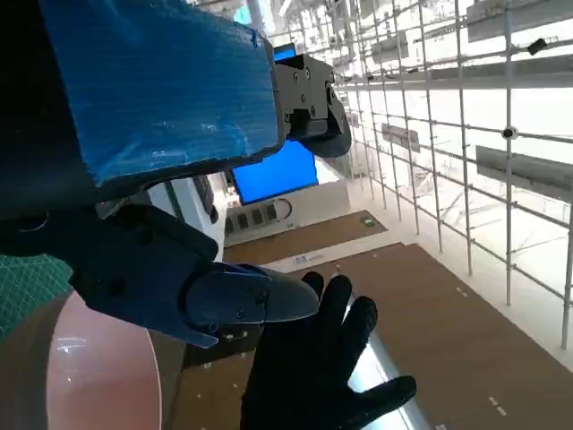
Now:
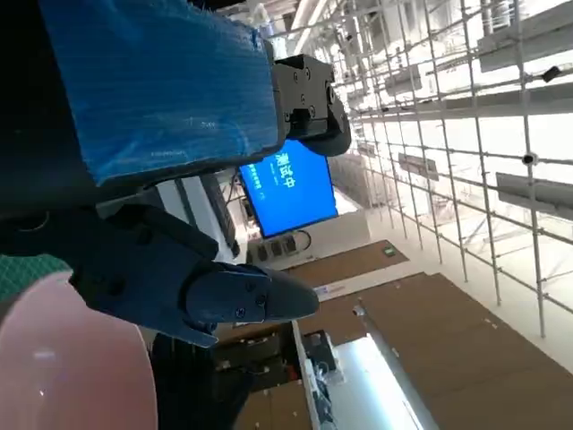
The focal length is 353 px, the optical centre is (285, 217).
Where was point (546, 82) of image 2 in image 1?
[532, 55]
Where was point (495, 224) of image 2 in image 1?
[472, 197]
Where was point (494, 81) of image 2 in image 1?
[481, 51]
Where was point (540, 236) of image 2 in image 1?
[513, 210]
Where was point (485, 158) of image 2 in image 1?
[467, 130]
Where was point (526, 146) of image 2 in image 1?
[507, 120]
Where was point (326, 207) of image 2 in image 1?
[307, 176]
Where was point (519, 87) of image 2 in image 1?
[505, 59]
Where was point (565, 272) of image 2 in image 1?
[533, 244]
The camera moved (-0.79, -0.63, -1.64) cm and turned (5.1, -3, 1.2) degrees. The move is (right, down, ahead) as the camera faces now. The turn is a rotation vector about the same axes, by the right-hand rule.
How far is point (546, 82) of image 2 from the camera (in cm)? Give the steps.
In image 1: (532, 55)
Lens distortion: small
Corrected for the turn = (532, 55) rotated by (-5.1, 3, -1.2) degrees = (547, 81)
Disparity in x = 547 - 546 = 1 px, too small to triangulate
Depth ≈ 224.8 cm
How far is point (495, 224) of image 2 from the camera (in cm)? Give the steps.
In image 1: (472, 197)
Lens distortion: small
Corrected for the turn = (472, 197) rotated by (-5.1, 3, -1.2) degrees = (496, 224)
Disparity in x = 496 - 495 = 1 px, too small to triangulate
Depth ≈ 334.1 cm
